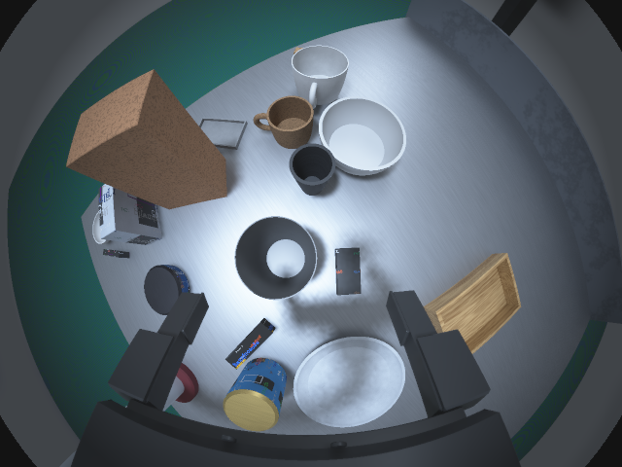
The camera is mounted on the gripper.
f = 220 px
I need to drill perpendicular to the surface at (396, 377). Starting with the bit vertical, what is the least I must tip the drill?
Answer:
35 deg
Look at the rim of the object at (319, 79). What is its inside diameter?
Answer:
94 millimeters
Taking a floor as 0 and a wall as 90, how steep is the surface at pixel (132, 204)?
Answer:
90 deg
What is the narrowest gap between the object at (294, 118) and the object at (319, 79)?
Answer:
8 millimeters
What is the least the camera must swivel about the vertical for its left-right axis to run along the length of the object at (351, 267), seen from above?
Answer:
88 deg
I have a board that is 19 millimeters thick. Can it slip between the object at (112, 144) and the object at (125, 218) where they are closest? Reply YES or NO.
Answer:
YES
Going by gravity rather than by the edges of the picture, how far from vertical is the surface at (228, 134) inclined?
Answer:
90 deg
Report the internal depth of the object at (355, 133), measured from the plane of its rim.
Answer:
56 millimeters
